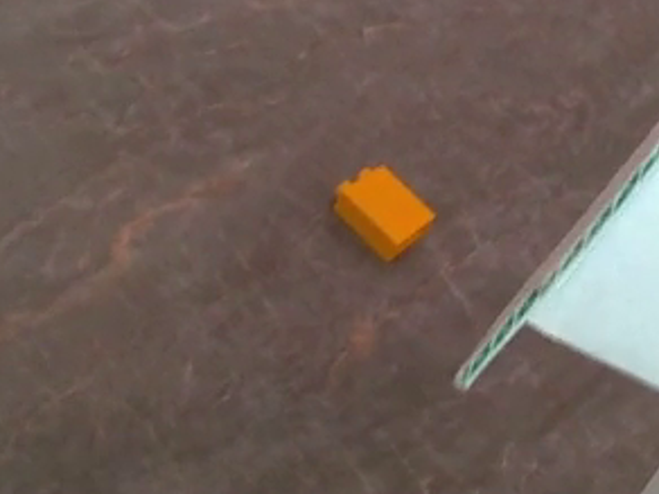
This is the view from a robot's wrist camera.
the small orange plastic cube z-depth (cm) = 43
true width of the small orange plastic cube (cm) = 4
